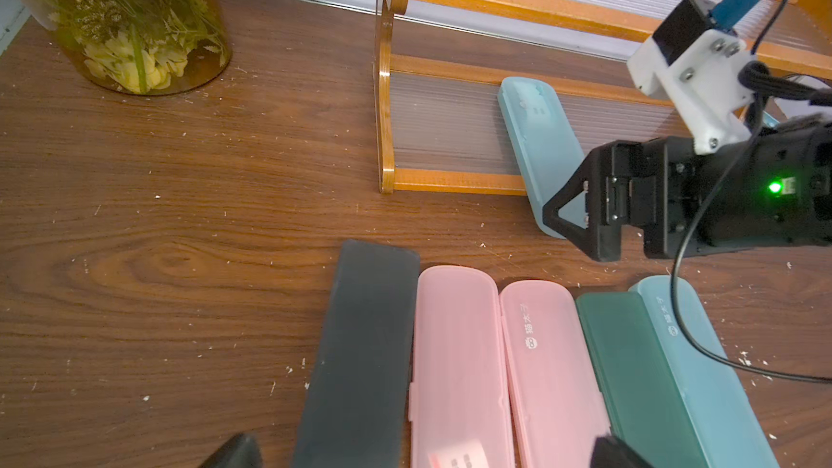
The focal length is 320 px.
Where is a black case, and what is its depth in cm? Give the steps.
Location: (359, 370)
Edges: (311, 380), (407, 392)
Span in pixels = sqrt((407 - 311)^2 + (392 - 380)^2) = 97 px
Physical span: about 6.7 cm
Depth = focal length * physical span / span in pixels = 320 * 6.7 / 97 = 22.1 cm
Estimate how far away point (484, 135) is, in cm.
38.8
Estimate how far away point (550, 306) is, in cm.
29.6
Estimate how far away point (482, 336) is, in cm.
26.8
